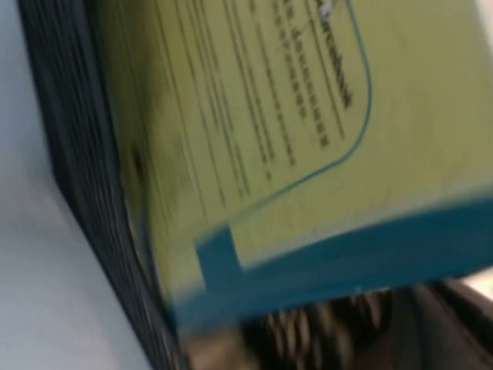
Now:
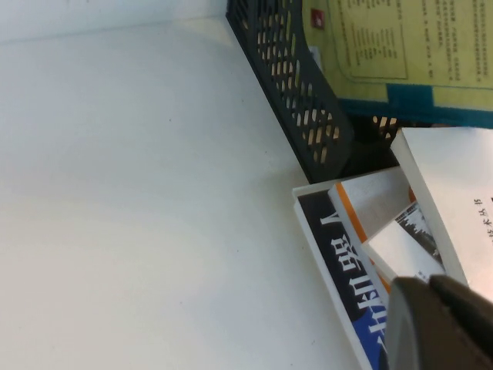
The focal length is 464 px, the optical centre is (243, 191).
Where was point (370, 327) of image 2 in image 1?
out of view
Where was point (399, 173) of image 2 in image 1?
out of view
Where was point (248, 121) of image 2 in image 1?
[111, 346]
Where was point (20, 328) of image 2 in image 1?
out of view
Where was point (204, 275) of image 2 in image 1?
out of view
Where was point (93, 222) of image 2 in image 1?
out of view
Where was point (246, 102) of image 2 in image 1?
[106, 314]
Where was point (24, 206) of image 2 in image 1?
out of view
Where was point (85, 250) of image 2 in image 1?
out of view
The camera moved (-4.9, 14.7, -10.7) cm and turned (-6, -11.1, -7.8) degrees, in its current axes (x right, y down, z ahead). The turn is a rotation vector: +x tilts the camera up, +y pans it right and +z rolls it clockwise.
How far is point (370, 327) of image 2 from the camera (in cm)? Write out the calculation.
Same point in image 1: out of view, so can't triangulate
Depth by eye ≈ 33.8 cm
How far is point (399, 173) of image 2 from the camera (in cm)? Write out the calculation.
Same point in image 1: out of view, so can't triangulate
Depth by eye ≈ 38.6 cm
